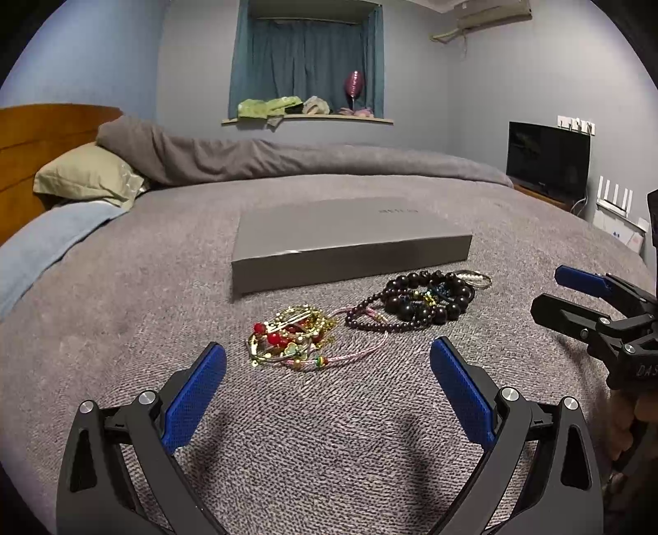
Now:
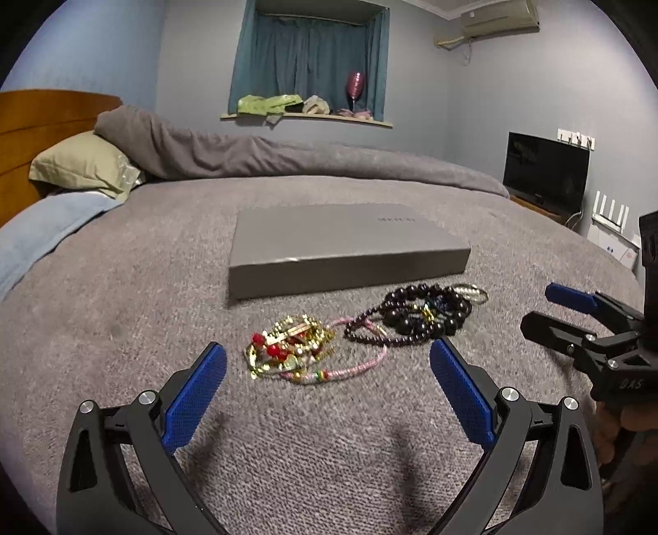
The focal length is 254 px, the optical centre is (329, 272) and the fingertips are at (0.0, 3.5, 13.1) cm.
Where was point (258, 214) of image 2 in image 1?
[262, 213]
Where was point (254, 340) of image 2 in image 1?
[256, 329]
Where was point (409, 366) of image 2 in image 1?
[411, 350]
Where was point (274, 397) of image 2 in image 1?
[275, 384]
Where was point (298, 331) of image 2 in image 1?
[299, 319]
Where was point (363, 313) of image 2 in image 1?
[364, 301]
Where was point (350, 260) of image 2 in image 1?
[351, 250]
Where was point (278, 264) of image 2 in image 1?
[279, 256]
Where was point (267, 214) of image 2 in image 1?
[271, 213]
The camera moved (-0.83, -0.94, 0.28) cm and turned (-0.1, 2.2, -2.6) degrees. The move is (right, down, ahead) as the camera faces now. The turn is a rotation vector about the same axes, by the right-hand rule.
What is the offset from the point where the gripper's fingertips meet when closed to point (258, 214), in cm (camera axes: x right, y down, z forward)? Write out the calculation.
Match in image 1: (262, 213)
Lens distortion: small
Without the rotation = (262, 213) rotated by (0.1, -2.2, 2.6) degrees = (254, 209)
Shift in y = 209 − 214 = -5 px, too small to triangulate
Estimated depth ≈ 34.5 cm
Right of the camera ≈ -10.0 cm
Down from the camera ≈ -8.3 cm
From the fingertips = (right, down, depth) − fingertips = (-10.0, -8.3, 34.5) − (0.0, 3.5, 13.1) = (-10.0, -11.8, 21.4) cm
Between the fingers? no
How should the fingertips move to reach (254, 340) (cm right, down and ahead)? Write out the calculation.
Match in image 1: (256, 329)
Lens distortion: too large to triangulate
Estimated depth ≈ 16.6 cm
Right of the camera ≈ -5.1 cm
Down from the camera ≈ 4.7 cm
From the fingertips = (right, down, depth) − fingertips = (-5.1, 4.7, 16.6) − (0.0, 3.5, 13.1) = (-5.1, 1.2, 3.5) cm
Between the fingers? no
